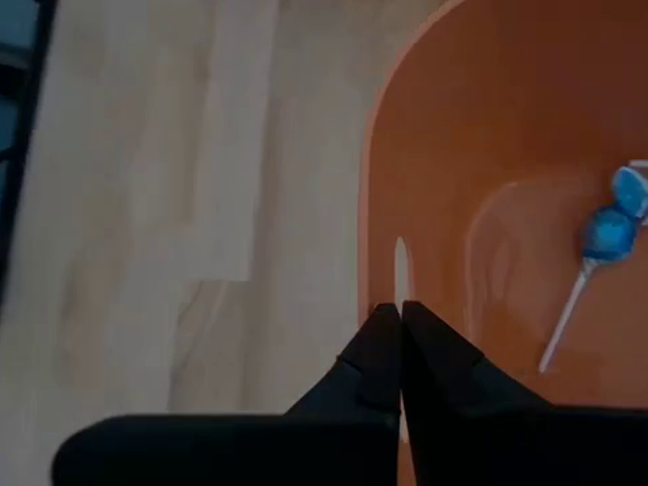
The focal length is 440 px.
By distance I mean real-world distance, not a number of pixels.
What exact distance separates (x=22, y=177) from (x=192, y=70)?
0.501ft

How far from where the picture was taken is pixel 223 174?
0.271 m

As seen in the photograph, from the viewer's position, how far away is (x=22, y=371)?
11.60 inches

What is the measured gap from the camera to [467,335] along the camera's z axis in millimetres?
199

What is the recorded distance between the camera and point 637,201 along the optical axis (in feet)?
0.608

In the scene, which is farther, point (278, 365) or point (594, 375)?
point (278, 365)

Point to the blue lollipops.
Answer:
(612, 232)

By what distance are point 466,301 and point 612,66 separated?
112mm

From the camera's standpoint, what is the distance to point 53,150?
0.325m

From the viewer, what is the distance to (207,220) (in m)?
0.269

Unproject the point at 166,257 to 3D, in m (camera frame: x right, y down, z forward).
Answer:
(-0.096, 0.009, 0.274)

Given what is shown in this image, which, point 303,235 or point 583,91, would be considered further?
point 303,235

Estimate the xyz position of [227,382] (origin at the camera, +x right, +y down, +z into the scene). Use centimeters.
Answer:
(-5.3, 7.7, 24.4)

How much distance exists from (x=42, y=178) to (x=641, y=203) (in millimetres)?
370

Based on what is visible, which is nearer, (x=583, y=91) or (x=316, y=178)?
(x=583, y=91)

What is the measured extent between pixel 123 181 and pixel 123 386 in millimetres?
131

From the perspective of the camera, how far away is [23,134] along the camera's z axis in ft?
1.104

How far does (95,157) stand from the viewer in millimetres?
310
